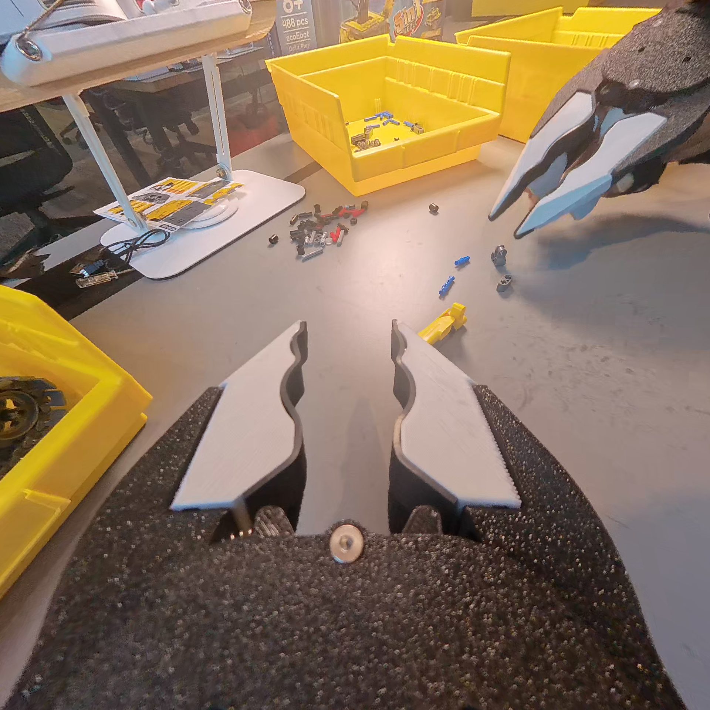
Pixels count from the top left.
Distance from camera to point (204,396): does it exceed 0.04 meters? yep
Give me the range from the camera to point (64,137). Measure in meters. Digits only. 3.052
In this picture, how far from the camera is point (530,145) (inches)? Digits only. 9.5
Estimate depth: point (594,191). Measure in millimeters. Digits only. 214
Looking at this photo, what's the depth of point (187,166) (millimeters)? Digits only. 2032
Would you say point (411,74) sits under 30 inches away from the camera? yep
